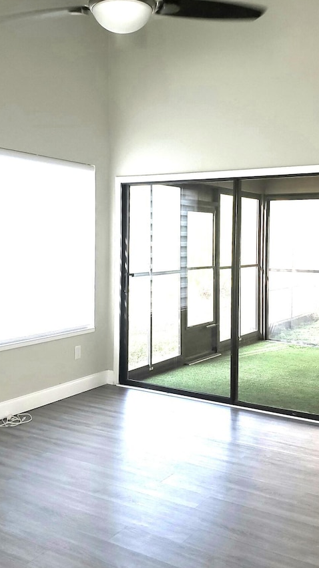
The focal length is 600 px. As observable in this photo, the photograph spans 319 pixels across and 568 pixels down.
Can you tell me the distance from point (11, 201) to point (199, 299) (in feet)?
5.77

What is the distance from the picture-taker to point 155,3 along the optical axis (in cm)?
263

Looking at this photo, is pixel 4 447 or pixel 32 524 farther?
pixel 4 447

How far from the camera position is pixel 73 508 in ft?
10.2

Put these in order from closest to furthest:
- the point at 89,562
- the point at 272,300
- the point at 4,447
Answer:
the point at 89,562 → the point at 4,447 → the point at 272,300

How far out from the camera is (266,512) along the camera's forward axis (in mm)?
3110

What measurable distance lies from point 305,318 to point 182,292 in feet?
3.67

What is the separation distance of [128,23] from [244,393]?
317 centimetres

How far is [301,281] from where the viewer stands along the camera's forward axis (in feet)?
15.2

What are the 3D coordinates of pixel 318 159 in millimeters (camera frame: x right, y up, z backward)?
(1174, 917, -4433)

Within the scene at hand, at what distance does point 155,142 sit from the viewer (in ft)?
17.2

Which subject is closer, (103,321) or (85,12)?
(85,12)

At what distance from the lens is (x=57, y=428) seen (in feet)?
14.2

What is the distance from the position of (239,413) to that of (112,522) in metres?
2.01

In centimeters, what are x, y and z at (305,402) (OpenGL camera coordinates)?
(111, -90, -464)

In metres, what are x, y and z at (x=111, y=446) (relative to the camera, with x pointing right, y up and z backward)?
(-0.32, -1.07, -3.99)

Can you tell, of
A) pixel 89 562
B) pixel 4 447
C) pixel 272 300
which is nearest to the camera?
pixel 89 562

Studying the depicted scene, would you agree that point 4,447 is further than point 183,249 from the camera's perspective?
No

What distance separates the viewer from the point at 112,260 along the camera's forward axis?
220 inches

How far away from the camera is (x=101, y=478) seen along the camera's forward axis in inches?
137

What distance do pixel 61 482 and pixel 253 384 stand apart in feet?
6.51

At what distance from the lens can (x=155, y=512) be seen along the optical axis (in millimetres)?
3083

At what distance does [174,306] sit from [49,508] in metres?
2.48
